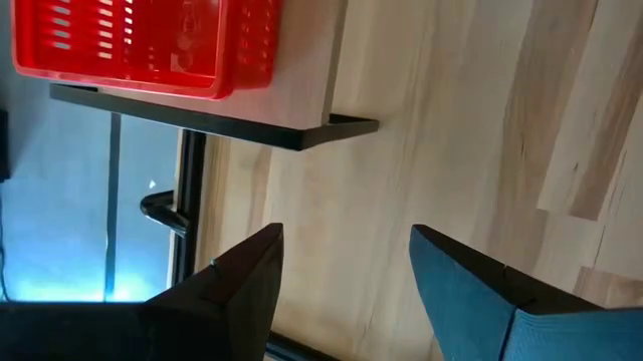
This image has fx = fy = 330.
Look at the red basket @ 141,40: is the shelf plank @ 300,90 to its left or its right in the photo?
1: right 2: left
=> 1
So if the arm pushes the gripper 5.1 cm forward, do the fingertips end up past the shelf plank @ 300,90 or not?
1: No 2: Yes
=> 1
